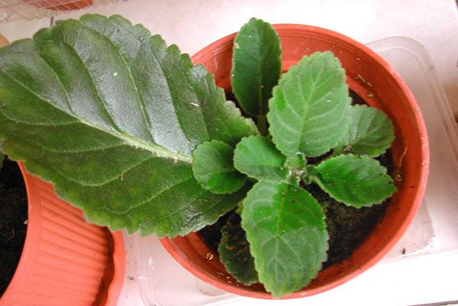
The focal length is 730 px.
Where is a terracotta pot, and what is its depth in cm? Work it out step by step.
Location: (374, 95)
Opposite edges: (271, 297), (372, 52)
Span in pixels = √((372 − 271)² + (297 − 52)²) = 265 px
True span ≈ 12.7 cm
Distance = focal length × true span ÷ span in pixels = 730 × 12.7 ÷ 265 = 35.0 cm
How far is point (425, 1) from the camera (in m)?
0.45
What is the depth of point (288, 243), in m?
0.31
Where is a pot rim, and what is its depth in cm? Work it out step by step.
Location: (408, 216)
Opposite edges: (263, 296), (380, 58)
Span in pixels = √((380 − 263)² + (296 − 58)²) = 265 px
True span ≈ 12.2 cm
Distance = focal length × true span ÷ span in pixels = 730 × 12.2 ÷ 265 = 33.6 cm
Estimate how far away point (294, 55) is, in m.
0.37
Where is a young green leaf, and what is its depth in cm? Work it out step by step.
Location: (285, 235)
Opposite edges: (274, 183), (295, 290)
Span in pixels = √((295 − 274)² + (290 − 183)²) = 109 px
True span ≈ 4.7 cm
Distance = focal length × true span ÷ span in pixels = 730 × 4.7 ÷ 109 = 31.5 cm
